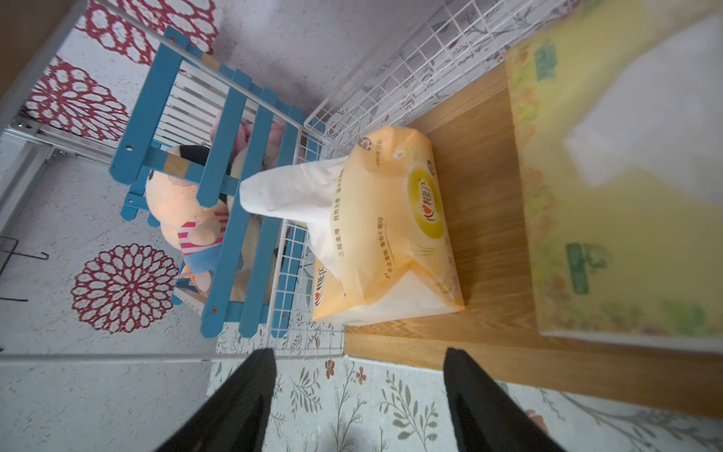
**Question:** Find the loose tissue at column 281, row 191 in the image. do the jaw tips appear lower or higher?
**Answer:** In the image, the jaw tips appear lower than the loose tissue at column 281, row 191.

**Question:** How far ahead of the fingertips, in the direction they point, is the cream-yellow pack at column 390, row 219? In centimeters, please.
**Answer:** That'd be 7.0 cm.

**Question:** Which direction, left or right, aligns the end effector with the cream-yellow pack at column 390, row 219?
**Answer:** It's right for the cream-yellow pack at column 390, row 219.

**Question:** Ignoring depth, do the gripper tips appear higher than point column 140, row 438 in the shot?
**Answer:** Yes.

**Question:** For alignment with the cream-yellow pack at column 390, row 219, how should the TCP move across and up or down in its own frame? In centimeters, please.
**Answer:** Move the gripper 1.8 cm right and 2.3 cm up.

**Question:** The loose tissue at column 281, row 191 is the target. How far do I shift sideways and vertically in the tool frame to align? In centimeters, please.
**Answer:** To line the gripper up with the loose tissue at column 281, row 191 in its own frame, it should move 5.9 cm left and 2.3 cm up.

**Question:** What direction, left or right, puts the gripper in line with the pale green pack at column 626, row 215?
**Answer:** Right.

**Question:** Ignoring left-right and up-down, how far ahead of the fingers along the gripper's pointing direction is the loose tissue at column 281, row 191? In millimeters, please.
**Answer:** 115 mm or so.

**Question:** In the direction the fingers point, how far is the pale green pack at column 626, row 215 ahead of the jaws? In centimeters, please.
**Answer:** I'd say 0.5 cm.

